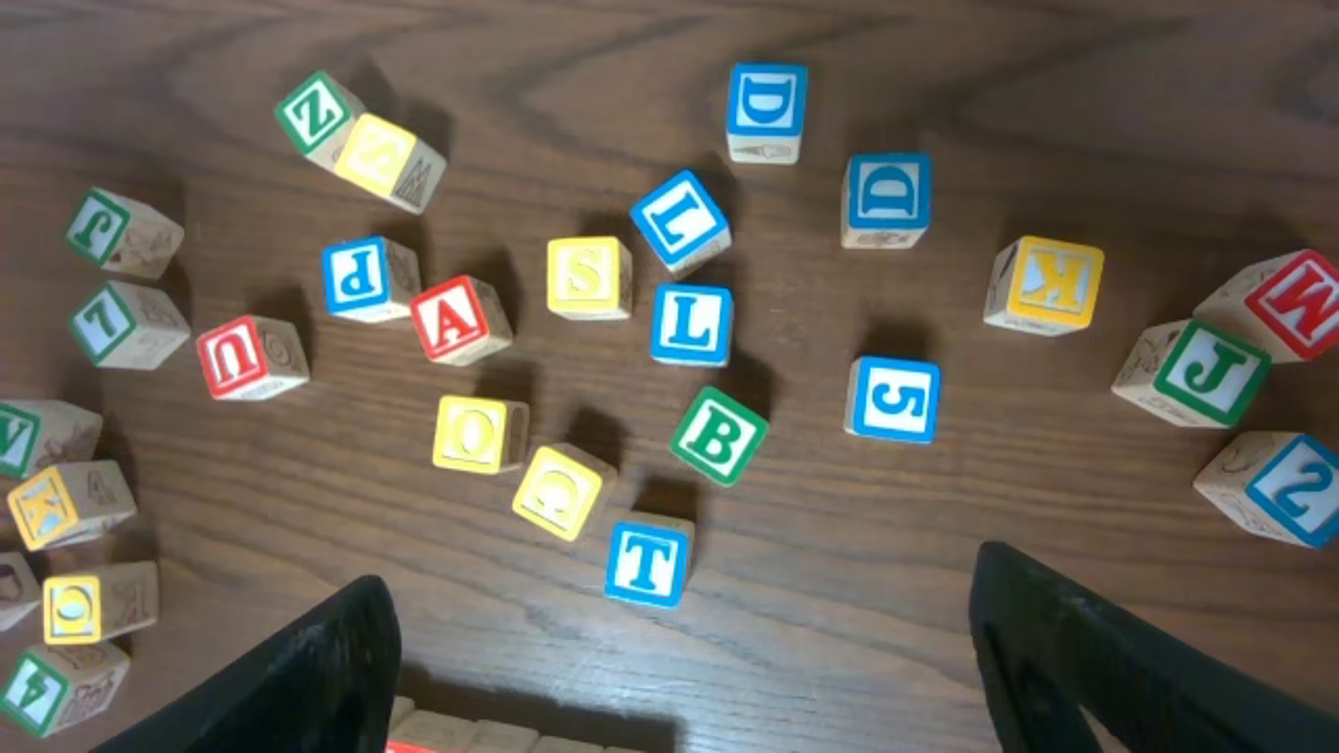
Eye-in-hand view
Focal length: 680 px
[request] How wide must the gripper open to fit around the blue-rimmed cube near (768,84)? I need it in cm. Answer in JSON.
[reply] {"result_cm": 3.1}
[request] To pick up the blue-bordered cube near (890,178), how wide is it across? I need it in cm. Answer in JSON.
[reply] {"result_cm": 3.2}
